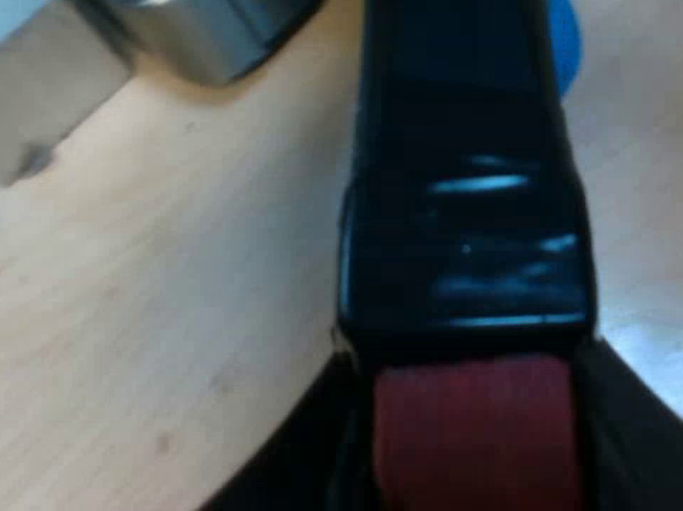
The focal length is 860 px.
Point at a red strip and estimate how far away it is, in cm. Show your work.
Location: (472, 436)
Edge pixels: (374, 433), (574, 433)
Apparent size = 574 - 374 = 200 px
Real size ≈ 1.9 cm
Distance = focal length × real size / apparent size = 860 × 1.9 / 200 = 8.2 cm
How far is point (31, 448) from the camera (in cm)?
23.7
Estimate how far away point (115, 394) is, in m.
0.240
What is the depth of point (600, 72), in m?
0.265
